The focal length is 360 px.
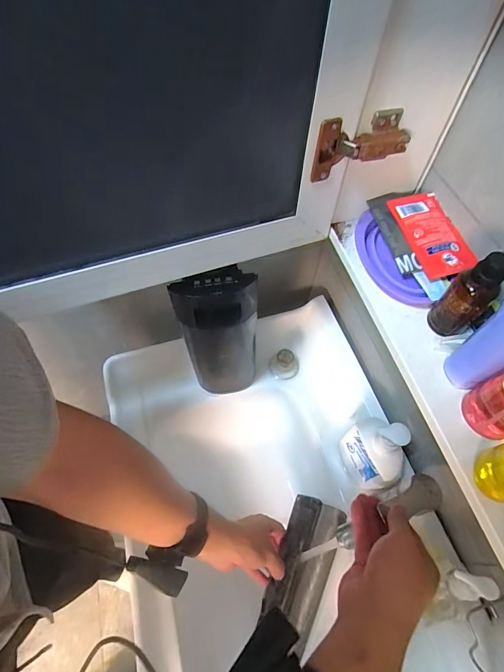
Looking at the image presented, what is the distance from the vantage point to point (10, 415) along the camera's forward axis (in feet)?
0.842

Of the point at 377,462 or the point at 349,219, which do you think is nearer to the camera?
the point at 349,219

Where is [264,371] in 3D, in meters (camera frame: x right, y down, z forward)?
(0.025, 0.072, 0.738)

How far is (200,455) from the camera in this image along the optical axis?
27.92 inches

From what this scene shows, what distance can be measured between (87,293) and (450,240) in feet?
1.267

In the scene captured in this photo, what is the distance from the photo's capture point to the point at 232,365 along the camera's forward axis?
24.75 inches

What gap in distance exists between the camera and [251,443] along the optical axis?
0.709 metres

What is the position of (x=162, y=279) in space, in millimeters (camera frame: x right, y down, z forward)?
(-99, -62, 400)

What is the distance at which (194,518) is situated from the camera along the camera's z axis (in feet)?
1.448

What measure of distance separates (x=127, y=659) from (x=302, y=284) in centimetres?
120.1

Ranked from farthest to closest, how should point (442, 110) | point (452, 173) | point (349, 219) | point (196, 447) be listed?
1. point (196, 447)
2. point (349, 219)
3. point (452, 173)
4. point (442, 110)

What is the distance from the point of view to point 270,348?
74.9 cm

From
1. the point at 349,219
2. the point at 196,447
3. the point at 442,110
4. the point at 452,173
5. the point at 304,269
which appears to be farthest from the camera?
the point at 304,269

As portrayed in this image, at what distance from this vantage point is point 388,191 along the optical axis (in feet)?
1.359

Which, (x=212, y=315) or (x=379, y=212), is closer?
(x=379, y=212)

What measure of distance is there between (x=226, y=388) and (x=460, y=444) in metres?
0.432

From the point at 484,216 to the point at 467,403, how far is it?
19.1 cm

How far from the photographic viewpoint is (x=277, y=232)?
405 mm

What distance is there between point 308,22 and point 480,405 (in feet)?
1.097

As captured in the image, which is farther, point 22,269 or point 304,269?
point 304,269

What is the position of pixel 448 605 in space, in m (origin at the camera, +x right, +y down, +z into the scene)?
(0.235, 0.321, 0.433)

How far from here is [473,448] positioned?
31.6 centimetres

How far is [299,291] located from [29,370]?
2.086ft
